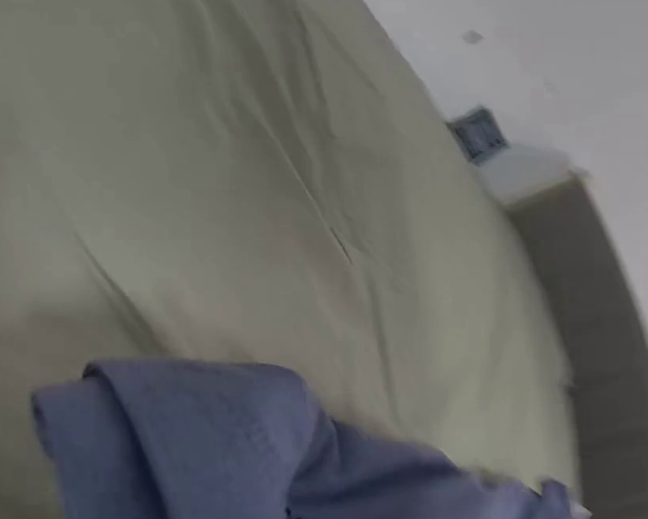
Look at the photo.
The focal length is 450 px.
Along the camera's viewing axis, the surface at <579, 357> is 107.3 centimetres out.
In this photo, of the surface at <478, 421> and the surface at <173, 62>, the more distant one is the surface at <478, 421>.
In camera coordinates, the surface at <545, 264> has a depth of 126.4 centimetres.
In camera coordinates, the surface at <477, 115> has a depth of 127.3 centimetres.
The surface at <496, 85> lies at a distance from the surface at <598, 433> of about 94.2 centimetres.
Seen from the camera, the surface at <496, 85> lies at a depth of 118.9 centimetres.
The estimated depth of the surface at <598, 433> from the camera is 94.5 centimetres.
